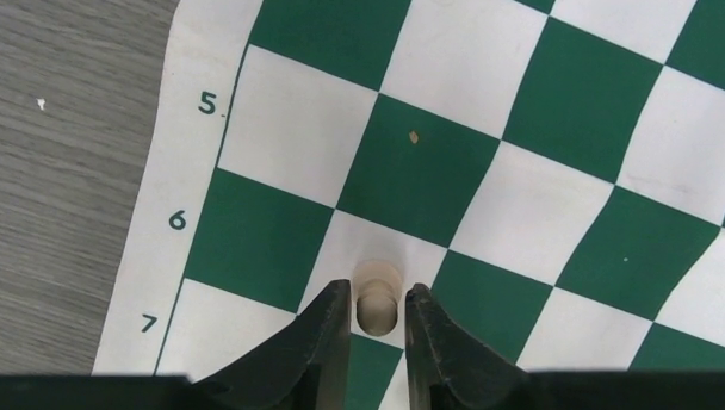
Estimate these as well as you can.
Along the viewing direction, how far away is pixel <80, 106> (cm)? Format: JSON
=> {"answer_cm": 15.2}
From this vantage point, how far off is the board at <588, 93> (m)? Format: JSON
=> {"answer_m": 0.147}
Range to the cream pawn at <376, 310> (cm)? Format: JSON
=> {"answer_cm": 13.8}
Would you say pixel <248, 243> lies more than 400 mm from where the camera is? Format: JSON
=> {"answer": false}
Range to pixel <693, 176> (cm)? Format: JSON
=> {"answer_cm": 15.1}
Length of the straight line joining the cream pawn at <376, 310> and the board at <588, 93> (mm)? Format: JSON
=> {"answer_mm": 87}
